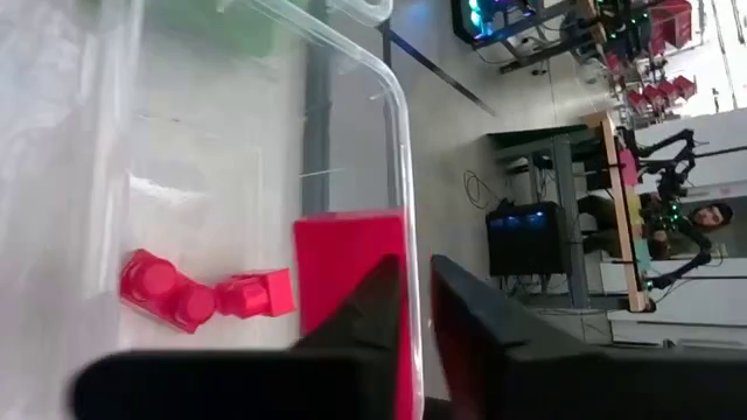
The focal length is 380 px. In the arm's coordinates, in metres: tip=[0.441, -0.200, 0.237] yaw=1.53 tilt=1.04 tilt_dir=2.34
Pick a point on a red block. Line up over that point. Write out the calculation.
Red block: pixel (156, 287)
Going straight down, the gripper lands at: (121, 307)
Gap right in the picture ≈ 0.009 m
Gap up in the picture ≈ 0.012 m
Picture right, in the arm's axes = (cos(yaw), sin(yaw)) = (cos(1.53), sin(1.53)) = (0.041, 0.999)
Picture up, in the arm's axes = (-sin(yaw), cos(yaw)) = (-0.999, 0.041)
Move = gap right × picture right + gap up × picture up = 0.009 × (0.041, 0.999) + 0.012 × (-0.999, 0.041) = (-0.012, 0.009) m
New position = tip + move = (0.441, -0.200) + (-0.012, 0.009) = (0.429, -0.191) m
Distance to move = √((-0.012)² + 0.009²) = 0.015 m
Lined up before the move (within 0.02 m)? 0.015 < 0.02, so yes
